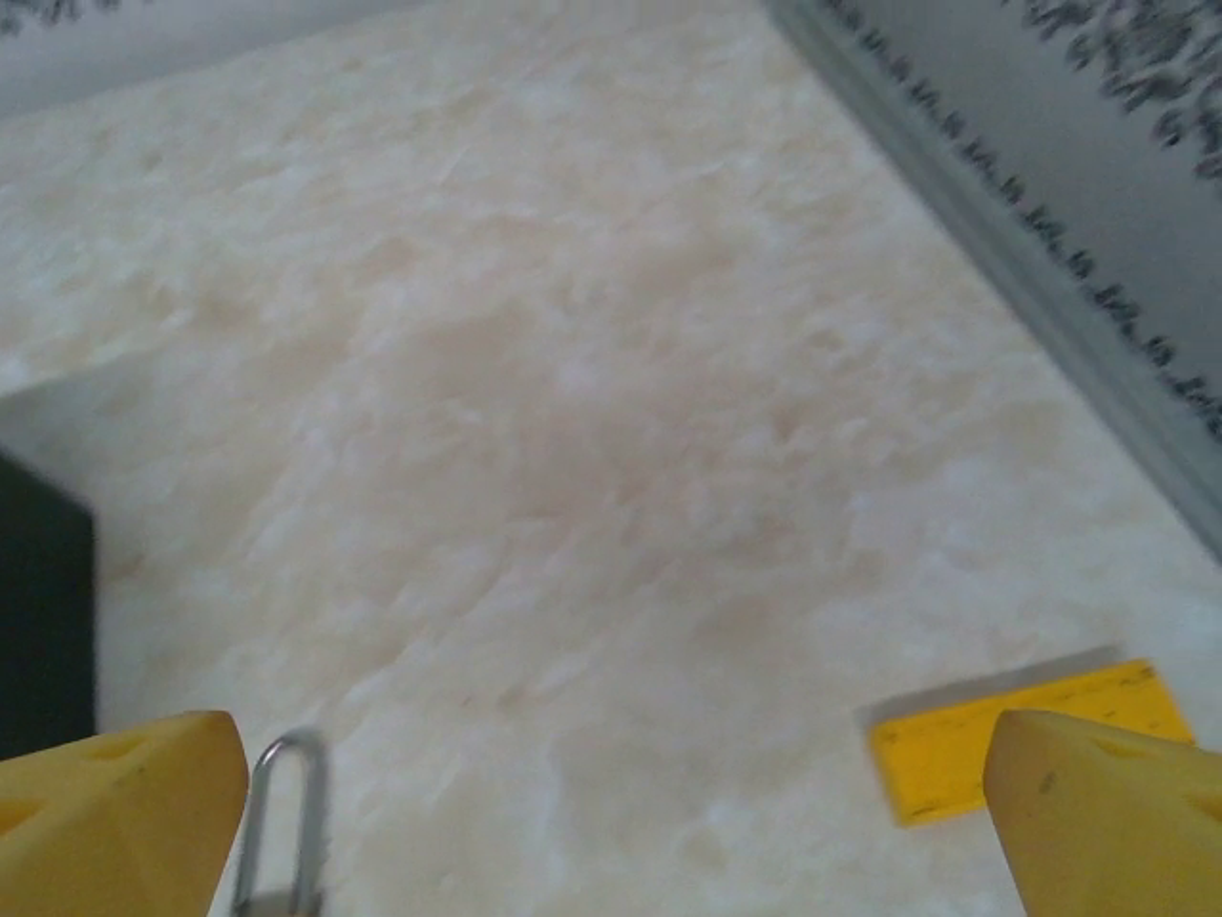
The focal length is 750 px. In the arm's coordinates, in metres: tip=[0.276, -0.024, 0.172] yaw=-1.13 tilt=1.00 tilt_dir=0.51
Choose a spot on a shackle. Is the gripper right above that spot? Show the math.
Shackle: pixel (283, 805)
Spot straight below the gripper: (667, 851)
Offset right in the image ≈ -0.127 m
Offset up in the image ≈ 0.015 m
Image right, in the arm's axes = (cos(yaw), sin(yaw)) = (cos(-1.13), sin(-1.13)) = (0.427, -0.904)
Image up, in the arm's axes = (-sin(yaw), cos(yaw)) = (0.904, 0.427)
Move = offset right × image right + offset up × image up = -0.127 × (0.427, -0.904) + 0.015 × (0.904, 0.427) = (-0.041, 0.121) m
New position = tip + move = (0.276, -0.024) + (-0.041, 0.121) = (0.235, 0.097) m
Distance to move = √((-0.041)² + 0.121²) = 0.128 m
Lined up (within 0.02 m)? 0.128 ≥ 0.02, so no
